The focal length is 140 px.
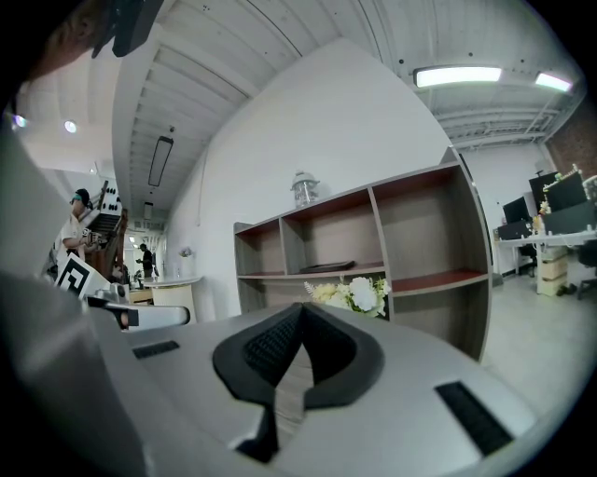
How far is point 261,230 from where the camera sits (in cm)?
66.3

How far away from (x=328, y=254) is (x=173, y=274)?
1.849 metres

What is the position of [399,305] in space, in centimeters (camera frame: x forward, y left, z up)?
(37.7, -32.2, -22.3)

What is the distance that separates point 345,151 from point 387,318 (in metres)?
0.616

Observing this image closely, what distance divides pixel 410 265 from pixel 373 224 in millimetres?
180

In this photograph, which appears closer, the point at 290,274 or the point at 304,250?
the point at 290,274

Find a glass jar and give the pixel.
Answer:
(305, 187)

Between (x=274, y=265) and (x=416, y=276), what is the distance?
58.8 cm

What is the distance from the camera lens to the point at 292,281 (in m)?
0.613

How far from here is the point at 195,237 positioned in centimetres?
144.5

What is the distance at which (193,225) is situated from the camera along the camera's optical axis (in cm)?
152.6

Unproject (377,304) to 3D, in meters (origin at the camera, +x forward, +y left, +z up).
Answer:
(0.254, -0.158, -0.140)

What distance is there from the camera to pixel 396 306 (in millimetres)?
381

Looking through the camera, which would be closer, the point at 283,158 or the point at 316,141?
the point at 316,141

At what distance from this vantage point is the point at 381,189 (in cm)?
35.8

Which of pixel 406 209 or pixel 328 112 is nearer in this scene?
pixel 406 209

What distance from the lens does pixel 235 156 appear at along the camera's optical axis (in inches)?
41.66

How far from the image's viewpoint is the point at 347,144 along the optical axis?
52.0 cm
